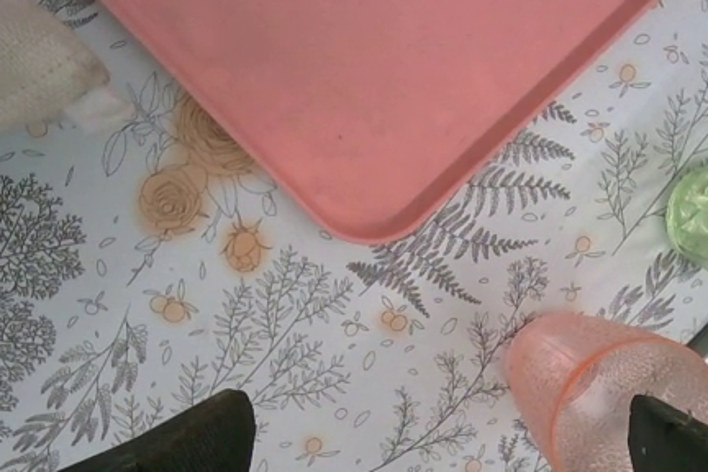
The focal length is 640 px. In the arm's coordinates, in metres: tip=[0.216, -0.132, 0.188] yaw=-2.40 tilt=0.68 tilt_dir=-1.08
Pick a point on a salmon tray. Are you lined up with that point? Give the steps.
Salmon tray: at (390, 46)
Spot straight below the gripper: (372, 286)
Error right in the image ≈ 0.011 m
Error up in the image ≈ 0.113 m
Image right, in the arm's axes = (cos(yaw), sin(yaw)) = (cos(-2.40), sin(-2.40)) = (-0.737, -0.675)
Image up, in the arm's axes = (-sin(yaw), cos(yaw)) = (0.675, -0.737)
Move = error right × image right + error up × image up = 0.011 × (-0.737, -0.675) + 0.113 × (0.675, -0.737) = (0.068, -0.091) m
Goal = tip + move = (0.216, -0.132) + (0.068, -0.091) = (0.284, -0.223) m
Distance to move = √(0.068² + (-0.091)²) = 0.114 m
Lined up (within 0.02 m)? 0.114 ≥ 0.02, so no
